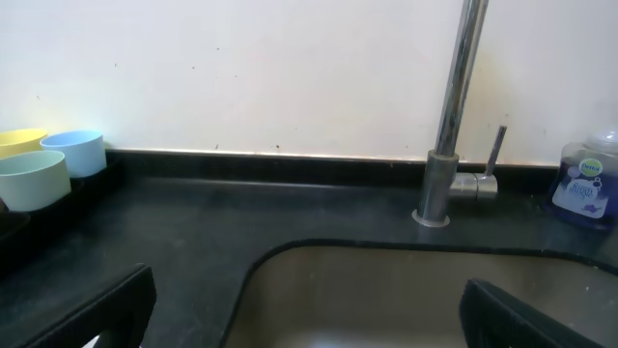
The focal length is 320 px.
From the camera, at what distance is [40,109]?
0.517 meters

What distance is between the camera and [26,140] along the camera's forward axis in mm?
481

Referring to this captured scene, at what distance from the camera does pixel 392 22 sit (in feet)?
1.387

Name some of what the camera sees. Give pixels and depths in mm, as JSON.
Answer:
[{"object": "tap", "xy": [454, 97], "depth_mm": 376}]

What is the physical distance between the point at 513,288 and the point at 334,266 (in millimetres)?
213

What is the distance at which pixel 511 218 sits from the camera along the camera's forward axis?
0.435m

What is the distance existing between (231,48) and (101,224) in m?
0.299

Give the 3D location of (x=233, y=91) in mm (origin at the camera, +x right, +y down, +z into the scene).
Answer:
(-112, -129, 477)

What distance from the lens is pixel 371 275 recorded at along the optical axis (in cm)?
36.9

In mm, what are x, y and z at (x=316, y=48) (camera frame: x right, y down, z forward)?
(12, -180, 443)

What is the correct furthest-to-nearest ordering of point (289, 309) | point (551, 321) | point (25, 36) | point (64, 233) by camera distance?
point (25, 36) → point (64, 233) → point (289, 309) → point (551, 321)

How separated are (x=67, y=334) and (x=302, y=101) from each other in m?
0.439

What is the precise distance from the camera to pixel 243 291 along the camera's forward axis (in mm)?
314

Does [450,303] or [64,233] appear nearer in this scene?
[450,303]

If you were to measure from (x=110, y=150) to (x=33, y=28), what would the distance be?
7.82 inches

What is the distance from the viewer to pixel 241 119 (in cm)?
49.5

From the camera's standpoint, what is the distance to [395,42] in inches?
17.04
